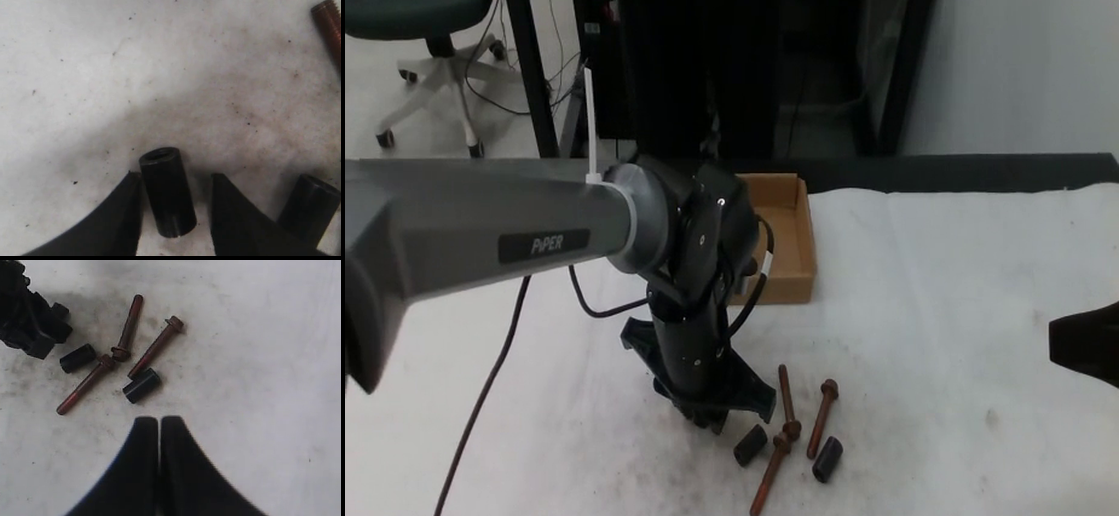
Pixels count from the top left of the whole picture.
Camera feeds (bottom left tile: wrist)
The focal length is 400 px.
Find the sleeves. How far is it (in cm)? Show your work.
Position in the image: (142, 385)
Opposite edges: (127, 399), (157, 373)
Span in pixels = √((157 − 127)² + (399 − 373)²) = 40 px
Actual span ≈ 3.7 cm
Distance from the camera = focal length × actual span / span in pixels = 400 × 3.7 / 40 = 37.0 cm
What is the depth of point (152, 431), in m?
0.104
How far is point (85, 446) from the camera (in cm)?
38.2
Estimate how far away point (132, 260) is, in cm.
45.8
